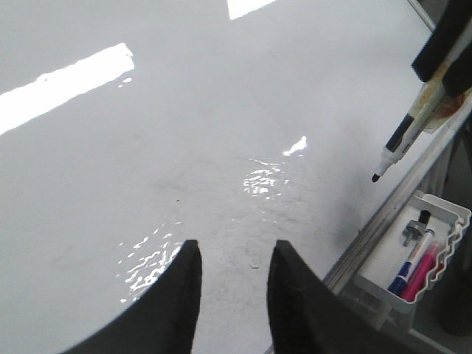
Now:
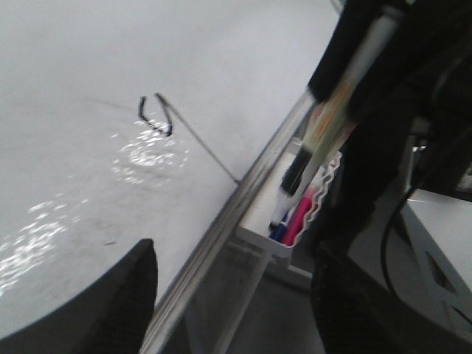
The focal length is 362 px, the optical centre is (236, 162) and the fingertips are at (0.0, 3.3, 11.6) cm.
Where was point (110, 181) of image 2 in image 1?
[255, 220]
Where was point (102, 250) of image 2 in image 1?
[250, 271]
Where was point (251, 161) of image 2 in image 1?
[371, 213]
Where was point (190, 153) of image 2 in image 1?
[315, 203]
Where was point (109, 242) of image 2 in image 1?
[254, 266]
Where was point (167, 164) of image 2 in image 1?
[296, 210]
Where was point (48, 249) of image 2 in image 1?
[214, 264]
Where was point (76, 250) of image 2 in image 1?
[232, 268]
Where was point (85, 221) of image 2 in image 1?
[238, 248]
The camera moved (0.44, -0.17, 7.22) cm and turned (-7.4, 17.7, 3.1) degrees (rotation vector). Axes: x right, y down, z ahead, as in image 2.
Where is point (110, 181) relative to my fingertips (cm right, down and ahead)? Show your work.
In image 1: (255, 220)
Lens distortion: small
Without the rotation = (255, 220) rotated by (7.4, -17.7, -3.1) degrees = (143, 175)
Parallax in x = 143 - 110 = 33 px
Pixels from centre = 143 - 236 = -93 px
Depth = (focal length * move right - pixels from centre * move ahead) / parallax = (362 * 0.44 - (-93) * 7.22) / 33 = (159.28 - (-671.46)) / 33 = 830.74 / 33 = 25.2 cm
Right of the camera = (x - centre x) * depth / focal length = (110 - 236) * 25.2 / 362 = -8.8 cm
Down from the camera = (y - centre y) * depth / focal length = (181 - 162) * 25.2 / 362 = 1.3 cm
From the fingertips = (right, down, depth) - fingertips = (-8.8, 1.3, 25.2) - (0.0, 3.3, 11.6) = (-8.8, -2.0, 13.6) cm
Between the fingers? no
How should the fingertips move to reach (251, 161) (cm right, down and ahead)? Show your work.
In image 1: (371, 213)
Lens distortion: small
Without the rotation = (371, 213) rotated by (7.4, -17.7, -3.1) degrees = (254, 160)
Parallax in x = 254 - 251 = 3 px, too small to triangulate
Depth ≈ 35.9 cm
Right of the camera = (x - centre x) * depth / focal length = (251 - 236) * 35.9 / 362 = 1.5 cm
Down from the camera = (y - centre y) * depth / focal length = (161 - 162) * 35.9 / 362 = -0.1 cm
From the fingertips = (right, down, depth) - fingertips = (1.5, -0.1, 35.9) - (0.0, 3.3, 11.6) = (1.5, -3.4, 24.3) cm
Between the fingers? no
